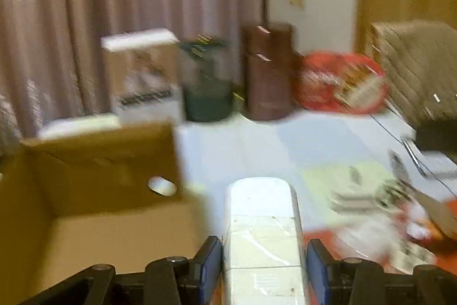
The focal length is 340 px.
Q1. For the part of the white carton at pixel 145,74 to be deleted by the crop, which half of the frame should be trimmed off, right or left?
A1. left

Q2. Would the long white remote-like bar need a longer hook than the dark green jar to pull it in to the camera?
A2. no

